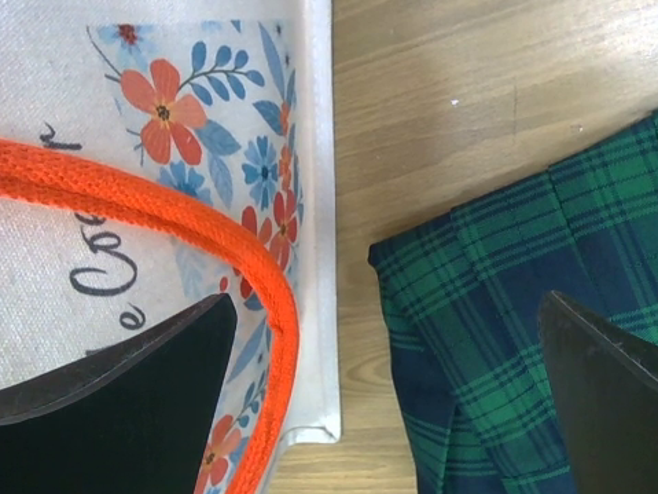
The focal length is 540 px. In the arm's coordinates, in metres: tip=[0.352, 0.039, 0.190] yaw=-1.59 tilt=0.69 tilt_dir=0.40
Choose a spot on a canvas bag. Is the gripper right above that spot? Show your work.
Canvas bag: at (100, 7)
Going straight down, the gripper lands at: (484, 203)
Gap right in the image ≈ -0.093 m
Gap up in the image ≈ 0.084 m
Image right, in the arm's axes = (cos(yaw), sin(yaw)) = (cos(-1.59), sin(-1.59)) = (-0.019, -1.000)
Image up, in the arm's axes = (-sin(yaw), cos(yaw)) = (1.000, -0.019)
Move = gap right × image right + gap up × image up = -0.093 × (-0.019, -1.000) + 0.084 × (1.000, -0.019) = (0.086, 0.091) m
Goal = tip + move = (0.352, 0.039) + (0.086, 0.091) = (0.438, 0.130) m
Distance to move = √(0.086² + 0.091²) = 0.125 m
Lined up (within 0.02 m)? 0.125 ≥ 0.02, so no
